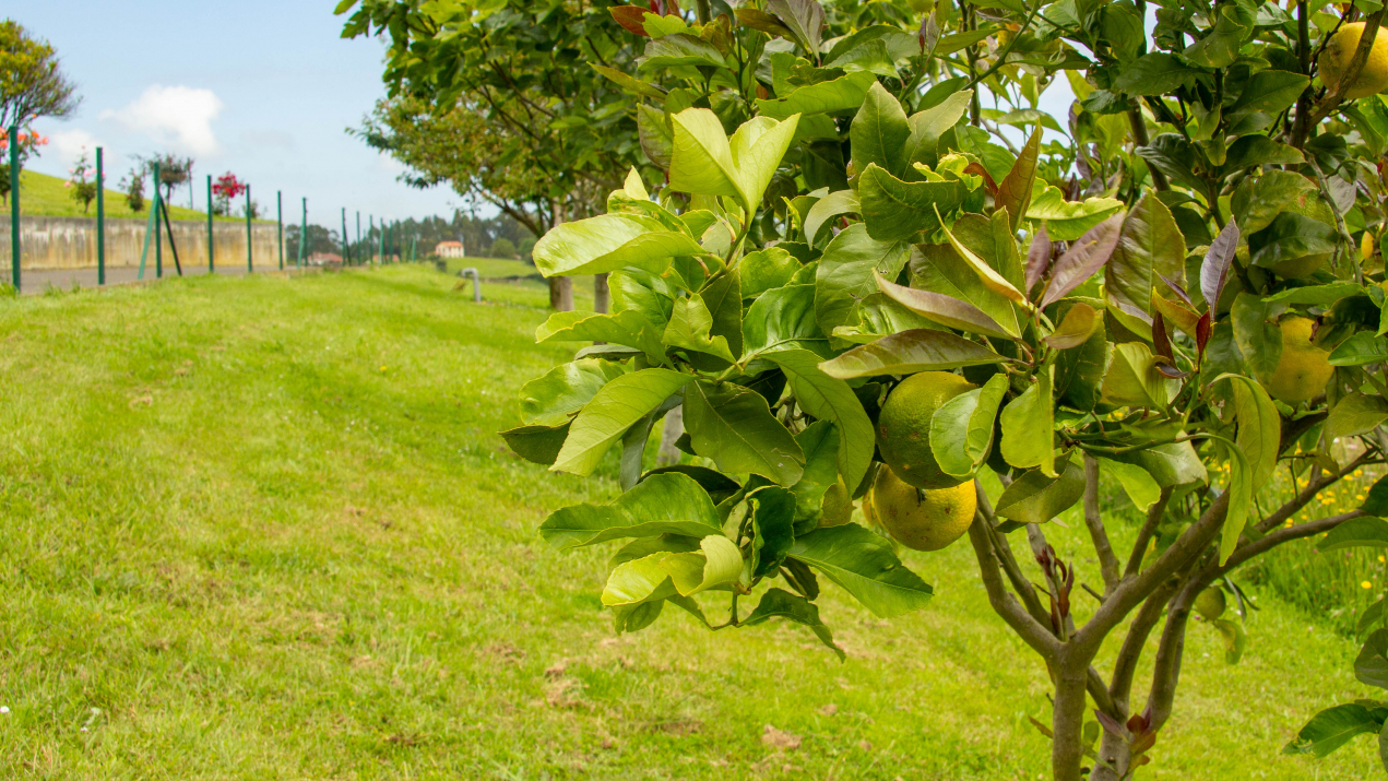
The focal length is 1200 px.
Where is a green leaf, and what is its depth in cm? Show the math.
Position in the image: (1250, 454)
Opposite edges: (1224, 560), (1258, 385)
Apparent span = √((1258 - 1224)² + (560 - 385)²) = 178 px
Physical span ≈ 12.0 cm
Distance = focal length · physical span / apparent span = 1200 · 12.0 / 178 = 80.9 cm
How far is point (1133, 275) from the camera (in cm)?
86.0
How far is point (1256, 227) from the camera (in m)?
1.06
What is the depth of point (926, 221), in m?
0.84
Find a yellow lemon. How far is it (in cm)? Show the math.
Position in the image: (915, 427)
Opposite edges: (906, 481), (925, 373)
Apparent span = √((925 - 906)² + (481 - 373)²) = 110 px
Physical span ≈ 7.8 cm
Distance = focal length · physical span / apparent span = 1200 · 7.8 / 110 = 85.1 cm
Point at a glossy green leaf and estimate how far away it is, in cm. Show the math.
Position in the image: (910, 354)
Opposite edges: (820, 364), (1001, 356)
Apparent span = √((1001 - 820)² + (364 - 356)²) = 181 px
Physical span ≈ 11.7 cm
Distance = focal length · physical span / apparent span = 1200 · 11.7 / 181 = 77.6 cm
